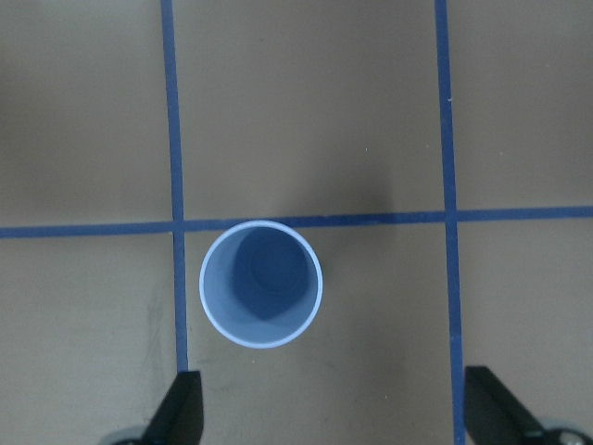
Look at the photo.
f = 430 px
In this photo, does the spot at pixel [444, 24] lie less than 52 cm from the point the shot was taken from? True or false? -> true
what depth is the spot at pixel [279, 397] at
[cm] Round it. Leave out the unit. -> 36
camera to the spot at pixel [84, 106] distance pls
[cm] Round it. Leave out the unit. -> 36
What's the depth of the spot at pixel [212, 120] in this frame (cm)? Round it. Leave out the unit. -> 36
